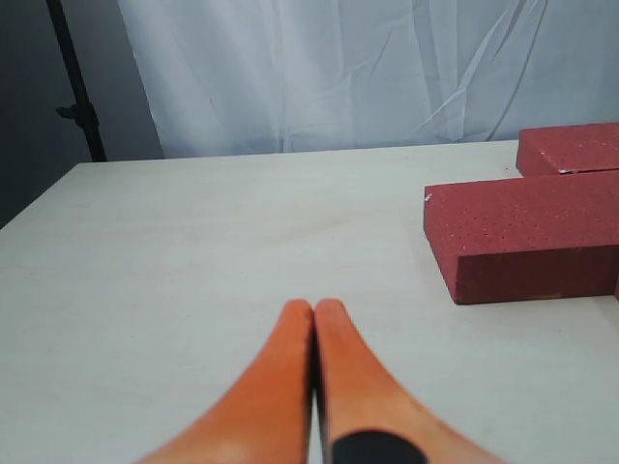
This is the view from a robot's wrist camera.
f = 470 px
Q: sideways offset the brick vs gripper
In cm, please.
A: Relative to the jaws, the side-to-side position of the brick is 17.2 cm right.
Q: How far in front of the end effector tip, along its axis, is the brick (cm)?
A: In the pointing direction, the distance still to close between the jaws and the brick is 24.9 cm.
